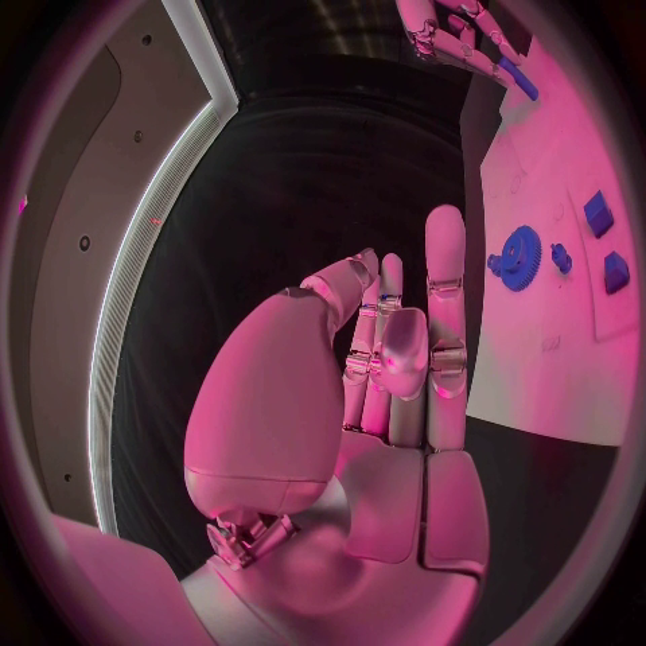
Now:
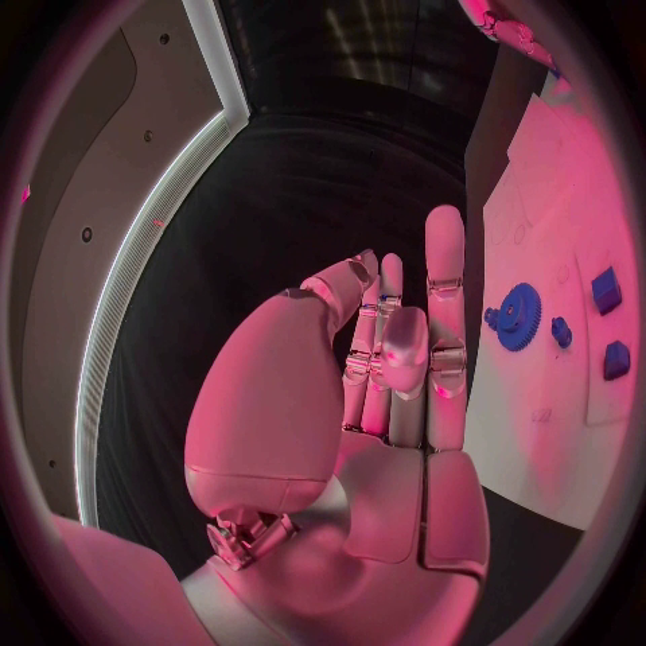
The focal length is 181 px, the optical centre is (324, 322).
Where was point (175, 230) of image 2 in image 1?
[172, 226]
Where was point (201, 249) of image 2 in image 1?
[200, 239]
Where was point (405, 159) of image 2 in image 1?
[399, 129]
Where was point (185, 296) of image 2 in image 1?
[187, 288]
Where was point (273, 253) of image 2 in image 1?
[274, 233]
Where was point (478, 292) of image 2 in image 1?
[480, 245]
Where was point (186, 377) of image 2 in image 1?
[195, 367]
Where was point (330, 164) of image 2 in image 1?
[324, 141]
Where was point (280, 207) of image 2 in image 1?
[277, 188]
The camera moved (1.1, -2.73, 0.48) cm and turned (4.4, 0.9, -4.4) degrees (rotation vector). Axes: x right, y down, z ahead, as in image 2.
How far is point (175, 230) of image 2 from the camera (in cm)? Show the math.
Match in image 1: (172, 226)
Lens distortion: too large to triangulate
Depth by eye: about 88.0 cm
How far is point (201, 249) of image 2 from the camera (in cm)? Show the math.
Match in image 1: (200, 239)
Lens distortion: too large to triangulate
Depth by eye: about 77.4 cm
